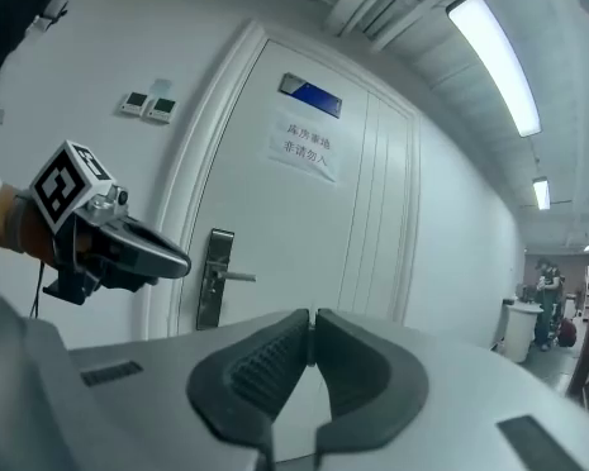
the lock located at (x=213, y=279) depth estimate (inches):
23.4
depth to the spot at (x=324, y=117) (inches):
29.2
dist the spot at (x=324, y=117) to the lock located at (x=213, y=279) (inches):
30.7
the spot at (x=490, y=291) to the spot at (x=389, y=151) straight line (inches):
81.3
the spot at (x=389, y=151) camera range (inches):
34.2
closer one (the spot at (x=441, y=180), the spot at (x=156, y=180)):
spot at (x=156, y=180)
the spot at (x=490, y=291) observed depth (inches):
57.2
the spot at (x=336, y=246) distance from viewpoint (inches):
29.9
